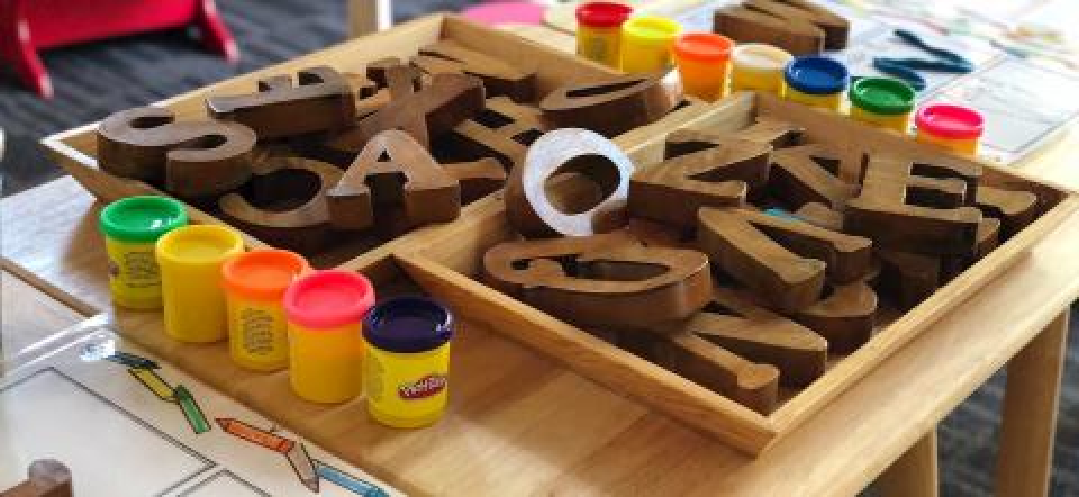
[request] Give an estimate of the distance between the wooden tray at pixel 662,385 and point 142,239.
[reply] About 1 foot
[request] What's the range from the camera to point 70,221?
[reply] About 4 feet
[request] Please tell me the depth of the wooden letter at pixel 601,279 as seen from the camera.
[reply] About 4 feet
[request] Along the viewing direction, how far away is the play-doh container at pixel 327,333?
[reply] About 4 feet
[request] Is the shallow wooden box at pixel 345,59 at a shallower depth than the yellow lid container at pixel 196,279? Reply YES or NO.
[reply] NO
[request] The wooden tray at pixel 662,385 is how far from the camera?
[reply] About 4 feet
